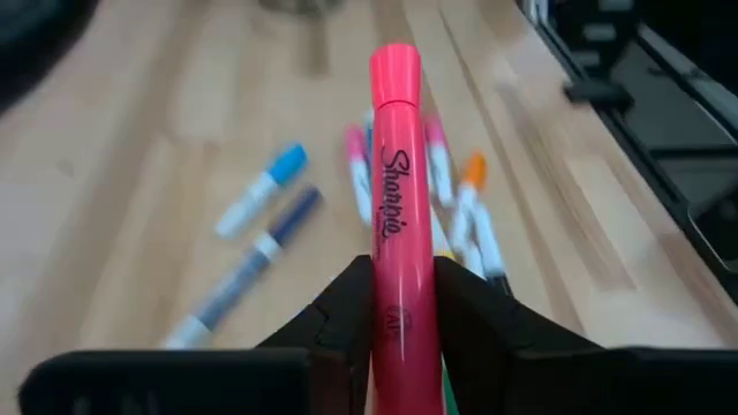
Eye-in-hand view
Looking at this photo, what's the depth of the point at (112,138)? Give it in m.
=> 0.284m
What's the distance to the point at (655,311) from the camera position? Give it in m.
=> 0.212m
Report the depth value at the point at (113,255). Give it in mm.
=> 222mm
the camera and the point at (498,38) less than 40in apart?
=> yes
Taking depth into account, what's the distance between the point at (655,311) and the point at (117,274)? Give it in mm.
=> 311mm
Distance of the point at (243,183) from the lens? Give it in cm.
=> 26.1cm
